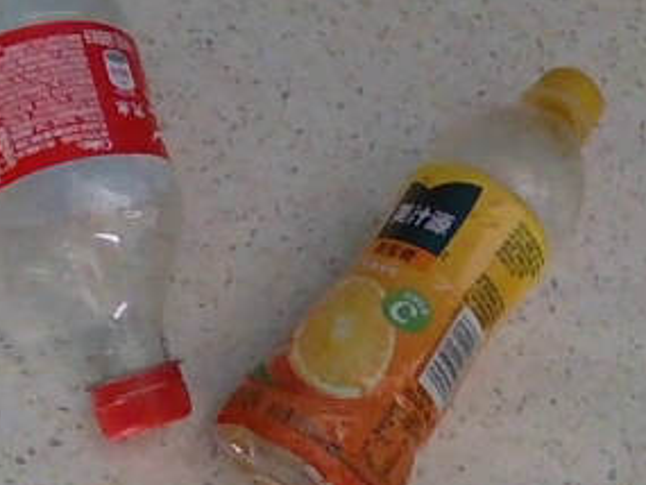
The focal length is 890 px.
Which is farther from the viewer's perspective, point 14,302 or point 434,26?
point 434,26

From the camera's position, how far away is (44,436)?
0.29 meters

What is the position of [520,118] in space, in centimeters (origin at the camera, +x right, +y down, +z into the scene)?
(7.3, -4.5, 33.0)

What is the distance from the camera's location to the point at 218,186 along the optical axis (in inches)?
13.60

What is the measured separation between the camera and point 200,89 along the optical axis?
358 millimetres

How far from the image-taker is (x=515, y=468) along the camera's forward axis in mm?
341

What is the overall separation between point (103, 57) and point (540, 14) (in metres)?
0.23

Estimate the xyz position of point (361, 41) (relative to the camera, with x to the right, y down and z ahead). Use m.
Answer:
(0.017, -0.086, 0.389)

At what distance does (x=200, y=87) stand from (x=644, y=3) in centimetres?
24.0

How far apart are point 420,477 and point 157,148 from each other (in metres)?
0.15

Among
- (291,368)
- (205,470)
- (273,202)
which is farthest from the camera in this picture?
(273,202)

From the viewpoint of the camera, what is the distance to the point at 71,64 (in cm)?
27.9

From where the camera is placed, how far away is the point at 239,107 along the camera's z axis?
1.181ft

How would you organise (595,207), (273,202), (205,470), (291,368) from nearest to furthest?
(291,368) → (205,470) → (273,202) → (595,207)

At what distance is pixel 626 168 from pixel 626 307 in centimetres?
6.9

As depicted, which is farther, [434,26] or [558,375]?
[434,26]

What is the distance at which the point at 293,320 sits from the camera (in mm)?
335

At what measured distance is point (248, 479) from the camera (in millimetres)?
308

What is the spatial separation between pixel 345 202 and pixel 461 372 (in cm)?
9.6

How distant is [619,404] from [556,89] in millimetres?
134

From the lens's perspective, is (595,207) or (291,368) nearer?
(291,368)

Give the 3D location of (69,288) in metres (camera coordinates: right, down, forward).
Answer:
(-0.081, 0.015, 0.285)

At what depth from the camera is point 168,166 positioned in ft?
0.96
